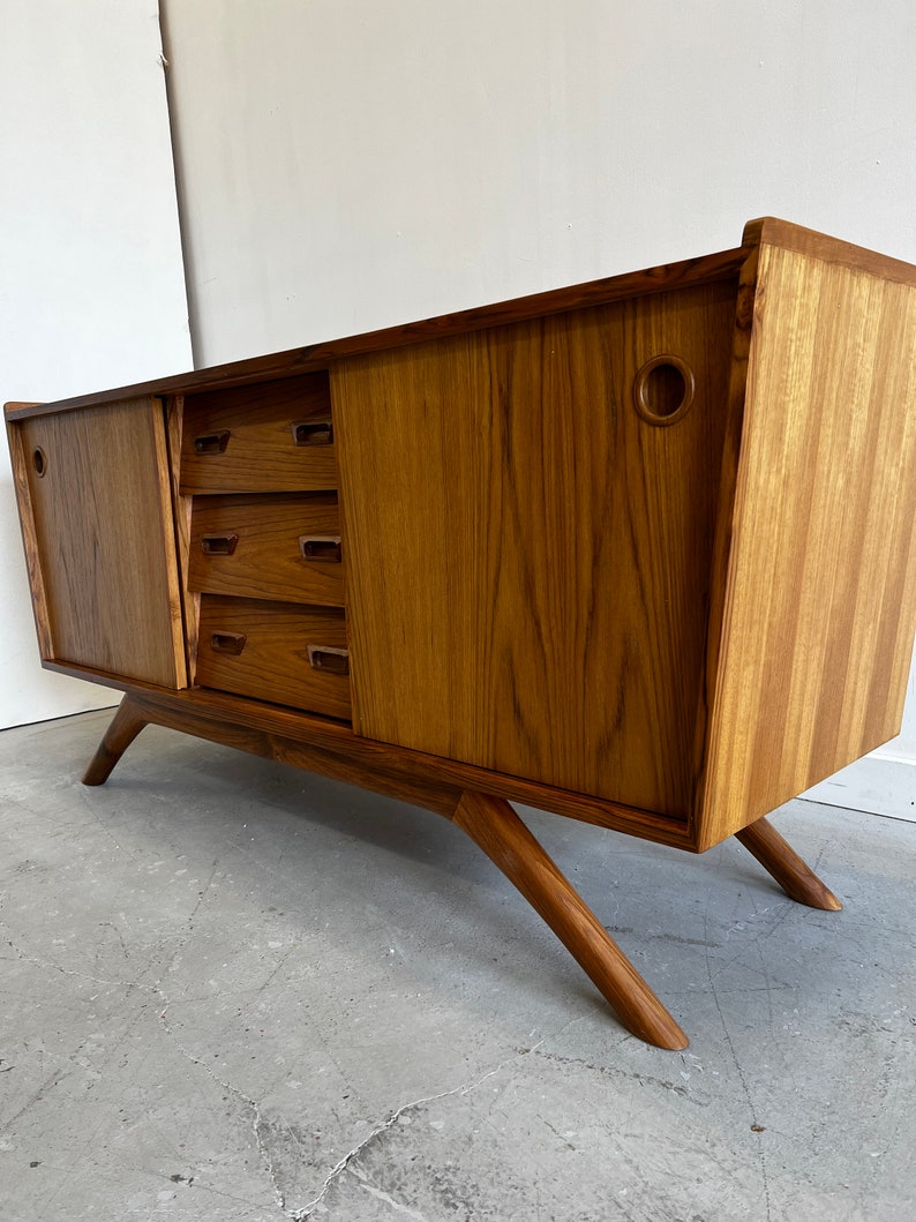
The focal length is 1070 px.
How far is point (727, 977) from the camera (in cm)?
120.4
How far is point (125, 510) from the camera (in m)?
1.594
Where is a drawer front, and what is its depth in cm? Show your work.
Position in the image: (268, 547)
Opposite edges: (190, 540), (342, 556)
Apparent size = sqrt((342 - 190)^2 + (556 - 540)^2) = 153 px
Physical size ≈ 20.2 cm
Distance = focal length * physical size / apparent size = 1070 * 20.2 / 153 = 141.3 cm
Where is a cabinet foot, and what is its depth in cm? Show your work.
Position in the image: (567, 915)
Opposite edges: (464, 793), (674, 1048)
Apparent size = sqrt((674 - 464)^2 + (1048 - 793)^2) = 330 px
Physical size ≈ 35.5 cm
Distance = focal length * physical size / apparent size = 1070 * 35.5 / 330 = 115.1 cm
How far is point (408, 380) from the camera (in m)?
1.147
